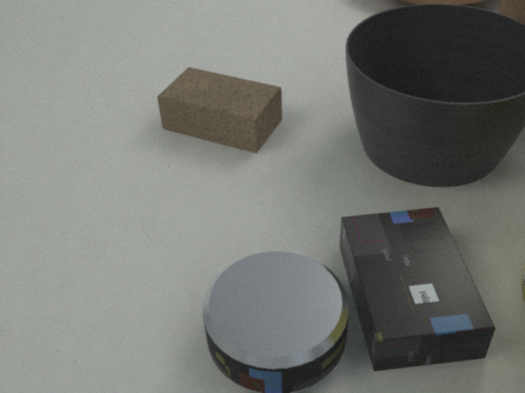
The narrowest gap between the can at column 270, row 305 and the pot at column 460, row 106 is 12.0 cm.
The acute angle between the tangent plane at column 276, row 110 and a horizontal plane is 90 degrees.
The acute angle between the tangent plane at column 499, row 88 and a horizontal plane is 76 degrees.
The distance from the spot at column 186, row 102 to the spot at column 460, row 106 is 22.2 cm.
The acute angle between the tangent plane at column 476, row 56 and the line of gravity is 12 degrees.
